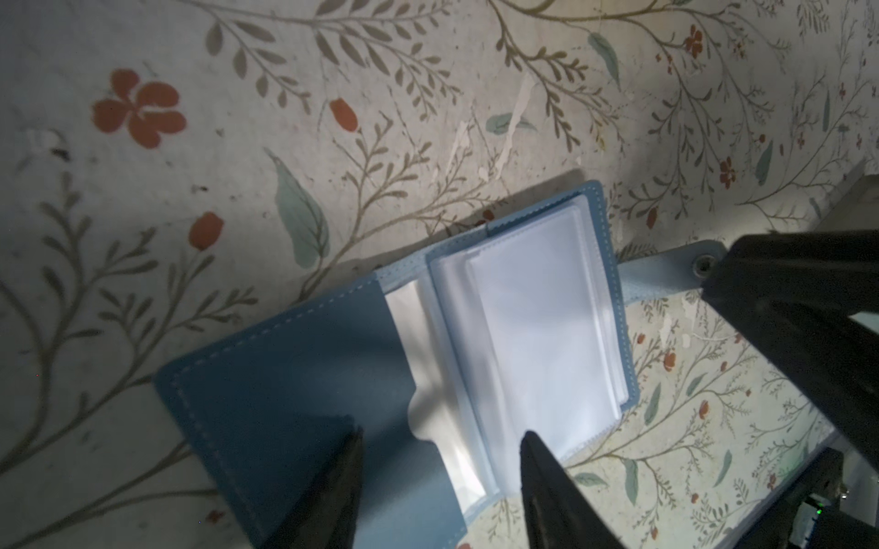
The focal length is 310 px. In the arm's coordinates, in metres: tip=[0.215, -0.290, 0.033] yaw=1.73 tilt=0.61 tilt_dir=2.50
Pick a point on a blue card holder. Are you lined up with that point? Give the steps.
Blue card holder: at (267, 397)
Spot straight below the gripper: (419, 425)
Gap right in the picture ~ -0.047 m
Gap up in the picture ~ 0.019 m
Picture right, in the arm's axes = (cos(yaw), sin(yaw)) = (cos(1.73), sin(1.73)) = (-0.159, 0.987)
Picture up, in the arm's axes = (-sin(yaw), cos(yaw)) = (-0.987, -0.159)
Move = gap right * picture right + gap up * picture up = -0.047 * (-0.159, 0.987) + 0.019 * (-0.987, -0.159) = (-0.011, -0.049) m
Target = tip + move = (0.215, -0.290) + (-0.011, -0.049) = (0.204, -0.339) m
Length of the move = sqrt((-0.011)**2 + (-0.049)**2) = 0.050 m
Lined up (within 0.02 m)? 0.050 >= 0.02, so no
